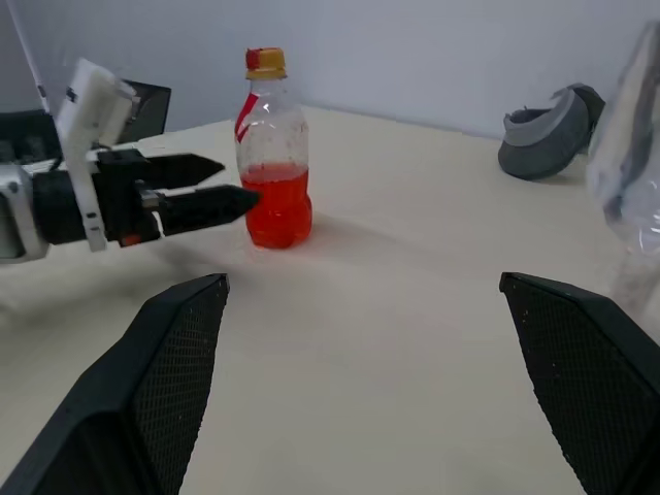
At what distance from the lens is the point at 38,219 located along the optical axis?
0.246 meters

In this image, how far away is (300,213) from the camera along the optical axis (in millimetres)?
352

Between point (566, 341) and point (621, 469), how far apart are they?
0.022 meters

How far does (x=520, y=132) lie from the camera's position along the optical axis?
1.564 ft

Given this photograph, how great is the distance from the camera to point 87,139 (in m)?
0.240

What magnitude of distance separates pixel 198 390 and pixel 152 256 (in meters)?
0.303

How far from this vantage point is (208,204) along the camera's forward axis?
283mm

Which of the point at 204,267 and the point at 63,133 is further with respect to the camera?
the point at 204,267

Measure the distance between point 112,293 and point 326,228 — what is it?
0.624ft

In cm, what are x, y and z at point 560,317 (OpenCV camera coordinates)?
(4.6, 1.4, 7.8)

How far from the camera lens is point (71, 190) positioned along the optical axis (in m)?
0.252

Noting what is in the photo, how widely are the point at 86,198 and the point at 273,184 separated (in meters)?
0.132

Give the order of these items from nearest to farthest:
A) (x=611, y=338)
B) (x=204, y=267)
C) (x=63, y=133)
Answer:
(x=611, y=338) → (x=63, y=133) → (x=204, y=267)

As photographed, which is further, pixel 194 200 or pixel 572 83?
pixel 572 83

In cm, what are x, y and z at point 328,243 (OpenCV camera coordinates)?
(0.4, -0.3, 36.7)

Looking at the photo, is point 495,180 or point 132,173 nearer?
point 132,173

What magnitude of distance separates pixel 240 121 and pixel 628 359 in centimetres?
28.9

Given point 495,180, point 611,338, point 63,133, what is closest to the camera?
point 611,338

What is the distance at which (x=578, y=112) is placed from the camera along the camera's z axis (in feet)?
1.438

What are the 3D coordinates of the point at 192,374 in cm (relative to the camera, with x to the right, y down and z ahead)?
(-2.5, 2.4, 7.7)

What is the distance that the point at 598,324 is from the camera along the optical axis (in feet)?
0.226

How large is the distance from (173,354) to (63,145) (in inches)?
8.82

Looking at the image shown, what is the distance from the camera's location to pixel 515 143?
48.6 centimetres
